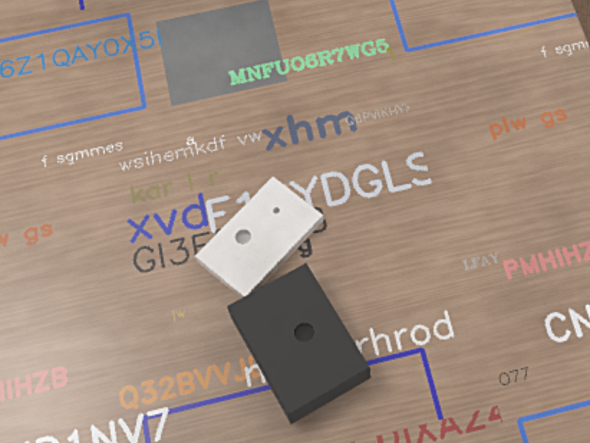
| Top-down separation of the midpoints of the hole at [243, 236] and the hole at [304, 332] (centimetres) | 8 centimetres |
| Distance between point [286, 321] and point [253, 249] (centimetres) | 6 centimetres |
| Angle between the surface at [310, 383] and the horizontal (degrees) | 0 degrees |
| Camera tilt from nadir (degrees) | 25 degrees |
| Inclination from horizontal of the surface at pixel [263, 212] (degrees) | 0 degrees |
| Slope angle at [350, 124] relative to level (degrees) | 0 degrees |
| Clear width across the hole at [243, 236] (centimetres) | 1 centimetre |
